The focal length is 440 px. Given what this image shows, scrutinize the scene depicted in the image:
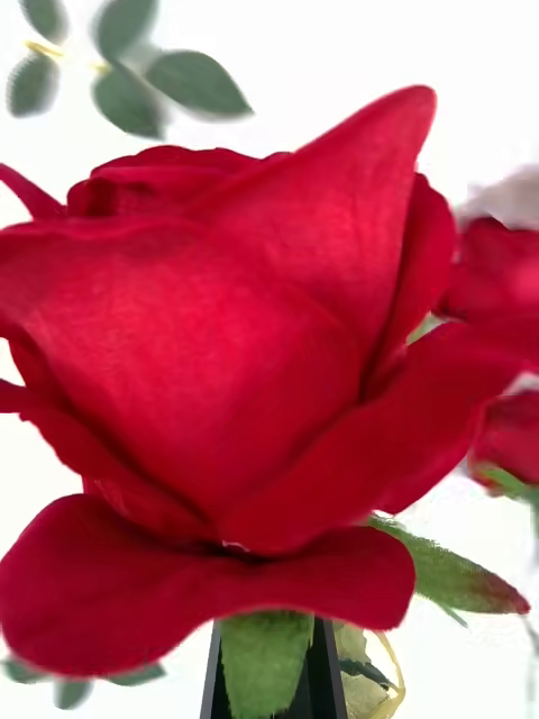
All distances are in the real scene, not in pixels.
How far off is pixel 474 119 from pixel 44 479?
397 millimetres

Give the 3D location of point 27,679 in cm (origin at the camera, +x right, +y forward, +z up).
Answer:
(-18.6, 34.4, -25.1)

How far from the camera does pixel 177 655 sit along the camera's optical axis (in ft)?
1.156

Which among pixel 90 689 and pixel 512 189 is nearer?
pixel 512 189

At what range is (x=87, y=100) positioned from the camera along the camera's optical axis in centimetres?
28.6

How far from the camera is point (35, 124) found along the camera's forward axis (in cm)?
28.7

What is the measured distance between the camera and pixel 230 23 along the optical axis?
0.282m

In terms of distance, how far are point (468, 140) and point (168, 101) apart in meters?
0.203

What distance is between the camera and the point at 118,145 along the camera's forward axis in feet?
0.956

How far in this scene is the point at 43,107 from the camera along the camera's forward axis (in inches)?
11.19

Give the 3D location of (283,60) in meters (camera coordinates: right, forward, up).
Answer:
(0.013, 0.287, 0.198)

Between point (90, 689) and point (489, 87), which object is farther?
point (90, 689)

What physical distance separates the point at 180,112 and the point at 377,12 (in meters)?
0.144

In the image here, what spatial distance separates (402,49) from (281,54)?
8.0 centimetres

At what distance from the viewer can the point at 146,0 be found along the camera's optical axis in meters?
0.272

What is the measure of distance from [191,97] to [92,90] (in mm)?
65

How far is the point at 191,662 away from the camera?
1.159 ft

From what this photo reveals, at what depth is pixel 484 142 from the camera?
299 millimetres

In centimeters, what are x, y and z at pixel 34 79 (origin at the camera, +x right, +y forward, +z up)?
(-14.6, 27.8, 18.0)

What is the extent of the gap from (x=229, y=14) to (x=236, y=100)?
2.13 inches

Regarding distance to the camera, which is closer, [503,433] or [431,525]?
[503,433]
